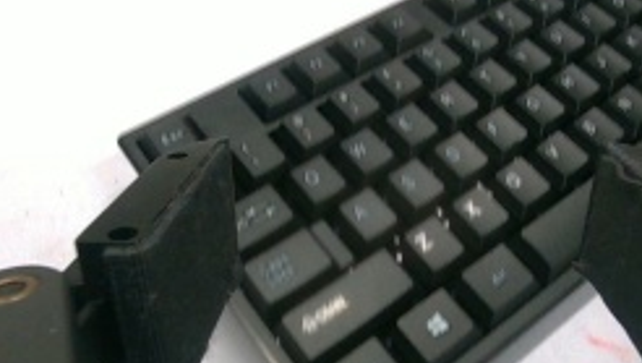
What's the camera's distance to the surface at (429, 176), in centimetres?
Close to 17.5 centimetres.
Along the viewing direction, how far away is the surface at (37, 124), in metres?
0.219 metres from the camera.
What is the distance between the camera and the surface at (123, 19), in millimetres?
Close to 253 millimetres.
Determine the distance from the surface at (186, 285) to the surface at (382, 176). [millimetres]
Just about 99 millimetres.
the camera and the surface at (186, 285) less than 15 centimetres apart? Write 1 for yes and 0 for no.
1
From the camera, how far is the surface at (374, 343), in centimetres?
Somewhere near 14.5 centimetres.
